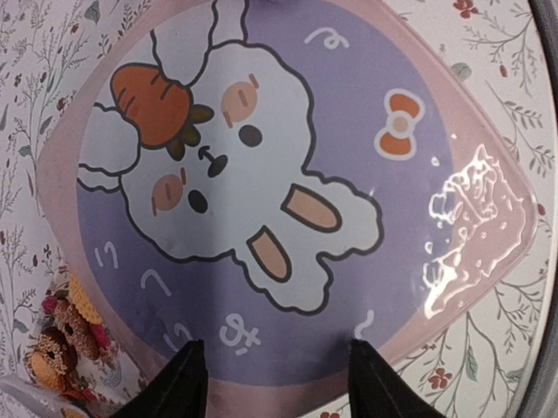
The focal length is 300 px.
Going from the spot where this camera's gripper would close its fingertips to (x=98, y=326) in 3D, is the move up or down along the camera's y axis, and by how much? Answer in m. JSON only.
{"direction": "down", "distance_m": 0.042}

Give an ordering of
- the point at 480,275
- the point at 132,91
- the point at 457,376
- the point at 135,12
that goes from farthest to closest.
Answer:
the point at 135,12 > the point at 457,376 > the point at 132,91 > the point at 480,275

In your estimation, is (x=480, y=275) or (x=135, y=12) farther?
(x=135, y=12)

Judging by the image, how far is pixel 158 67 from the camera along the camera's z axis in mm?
110

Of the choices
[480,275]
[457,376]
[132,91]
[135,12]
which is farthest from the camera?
[135,12]

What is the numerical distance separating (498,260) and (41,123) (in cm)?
33.1

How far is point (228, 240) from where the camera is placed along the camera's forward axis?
0.105 m

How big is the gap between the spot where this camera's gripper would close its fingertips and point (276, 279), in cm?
2.7

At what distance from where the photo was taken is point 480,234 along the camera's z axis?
85mm

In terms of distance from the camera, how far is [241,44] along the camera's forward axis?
10.2 centimetres

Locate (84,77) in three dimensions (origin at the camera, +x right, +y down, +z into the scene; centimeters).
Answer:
(-15.8, -10.5, 19.3)

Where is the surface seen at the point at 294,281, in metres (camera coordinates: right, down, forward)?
(0.006, 0.026, 0.099)

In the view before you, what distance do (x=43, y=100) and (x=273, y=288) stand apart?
0.890 feet

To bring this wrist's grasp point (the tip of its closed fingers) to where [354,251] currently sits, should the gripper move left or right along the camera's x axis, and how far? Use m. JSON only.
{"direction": "right", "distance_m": 0.025}

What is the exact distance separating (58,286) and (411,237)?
24.3 cm

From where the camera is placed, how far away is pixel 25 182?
0.210 meters

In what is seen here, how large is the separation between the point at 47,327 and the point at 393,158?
0.303 meters

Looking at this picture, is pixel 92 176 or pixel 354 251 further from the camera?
pixel 92 176

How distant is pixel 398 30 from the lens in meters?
0.088

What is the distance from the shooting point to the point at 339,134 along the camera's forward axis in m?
0.096

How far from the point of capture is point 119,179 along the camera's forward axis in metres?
0.117

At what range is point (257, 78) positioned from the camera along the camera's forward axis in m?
0.102

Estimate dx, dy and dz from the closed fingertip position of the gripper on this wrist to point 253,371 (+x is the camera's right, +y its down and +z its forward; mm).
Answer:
(-10, 13, 10)

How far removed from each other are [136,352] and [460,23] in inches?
10.17

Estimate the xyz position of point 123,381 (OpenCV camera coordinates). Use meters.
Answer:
(-0.122, 0.140, 0.186)

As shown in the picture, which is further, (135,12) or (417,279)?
(135,12)

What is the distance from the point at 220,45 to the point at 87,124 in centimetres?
7.4
